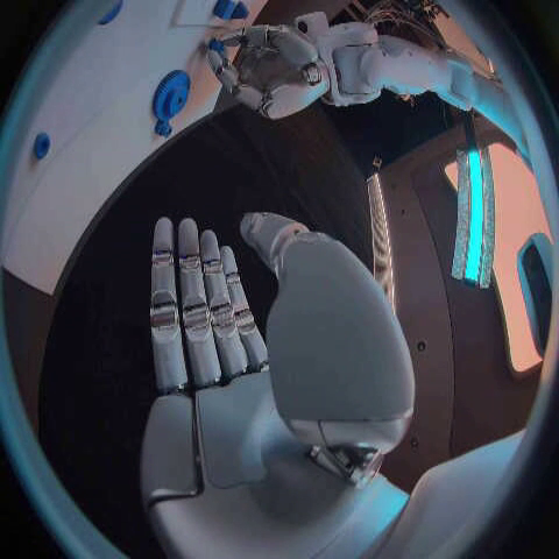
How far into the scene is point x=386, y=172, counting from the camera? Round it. approx. 2.0 m
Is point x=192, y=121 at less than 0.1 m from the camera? no
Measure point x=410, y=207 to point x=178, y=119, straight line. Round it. approx. 2.5 m
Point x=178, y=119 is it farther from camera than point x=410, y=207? no
